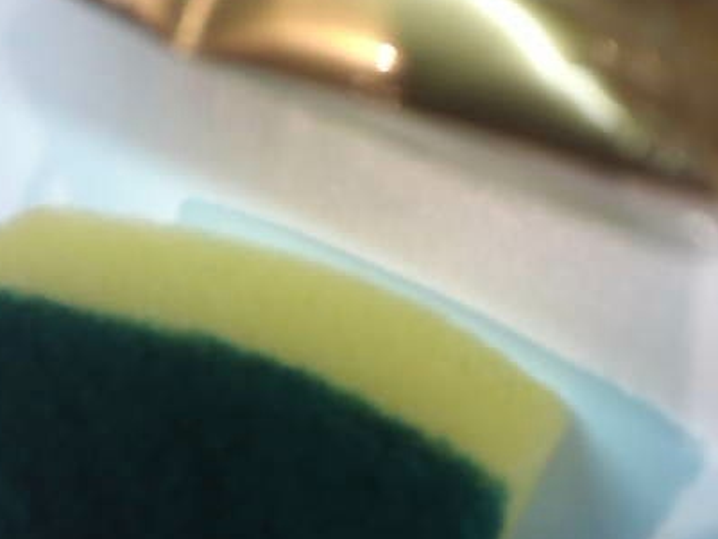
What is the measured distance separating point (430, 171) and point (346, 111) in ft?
0.042

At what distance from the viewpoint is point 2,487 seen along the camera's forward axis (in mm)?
92

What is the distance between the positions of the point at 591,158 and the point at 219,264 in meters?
0.047

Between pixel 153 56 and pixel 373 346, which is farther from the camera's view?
pixel 153 56

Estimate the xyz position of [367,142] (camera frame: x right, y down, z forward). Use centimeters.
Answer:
(0.1, -1.4, 9.3)

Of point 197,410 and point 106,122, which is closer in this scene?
point 197,410

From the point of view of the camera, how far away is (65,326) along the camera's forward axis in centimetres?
8.7

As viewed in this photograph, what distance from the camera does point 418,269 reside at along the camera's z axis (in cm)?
9.2

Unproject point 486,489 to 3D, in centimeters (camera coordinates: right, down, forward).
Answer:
(1.2, 2.1, 7.6)

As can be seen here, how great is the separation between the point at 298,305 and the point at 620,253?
0.114 ft

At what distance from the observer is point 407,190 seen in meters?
0.091

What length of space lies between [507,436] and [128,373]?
0.128 feet

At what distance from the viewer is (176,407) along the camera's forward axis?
8.5cm

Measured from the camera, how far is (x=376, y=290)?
92mm

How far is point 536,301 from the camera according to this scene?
0.084 meters

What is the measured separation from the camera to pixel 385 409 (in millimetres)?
79

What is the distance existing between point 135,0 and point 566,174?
62 millimetres

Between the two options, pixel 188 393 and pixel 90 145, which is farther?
pixel 90 145

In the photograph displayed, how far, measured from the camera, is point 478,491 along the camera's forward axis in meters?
0.076

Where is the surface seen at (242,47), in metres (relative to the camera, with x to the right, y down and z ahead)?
(-0.013, -0.026, 0.097)
